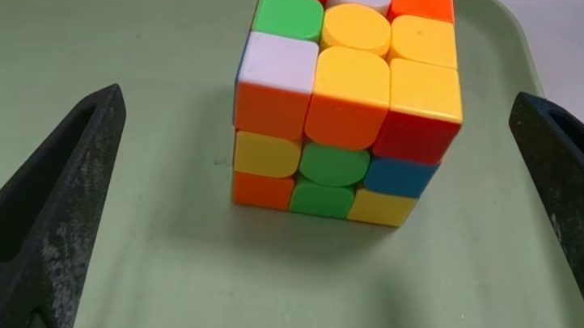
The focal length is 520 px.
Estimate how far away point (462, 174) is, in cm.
18.2
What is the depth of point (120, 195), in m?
0.163
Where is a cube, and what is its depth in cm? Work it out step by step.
Location: (344, 90)
Edges: (237, 75), (461, 108)
Apparent span = √((461 − 237)² + (108 − 75)²) = 226 px
Physical span ≈ 5.5 cm
Depth = focal length × physical span ÷ apparent span = 520 × 5.5 ÷ 226 = 12.7 cm
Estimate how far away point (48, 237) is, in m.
0.080
